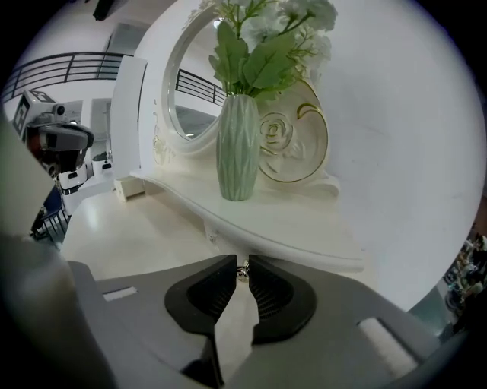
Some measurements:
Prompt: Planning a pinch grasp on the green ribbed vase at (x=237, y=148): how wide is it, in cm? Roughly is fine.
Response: roughly 5 cm

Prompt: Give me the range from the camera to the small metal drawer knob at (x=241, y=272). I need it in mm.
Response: roughly 98 mm

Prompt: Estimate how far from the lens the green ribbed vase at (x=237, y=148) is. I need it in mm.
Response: roughly 109 mm

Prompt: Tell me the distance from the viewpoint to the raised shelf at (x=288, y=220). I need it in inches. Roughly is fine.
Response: roughly 4 in

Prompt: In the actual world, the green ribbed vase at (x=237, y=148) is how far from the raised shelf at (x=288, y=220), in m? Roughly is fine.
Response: roughly 0.09 m

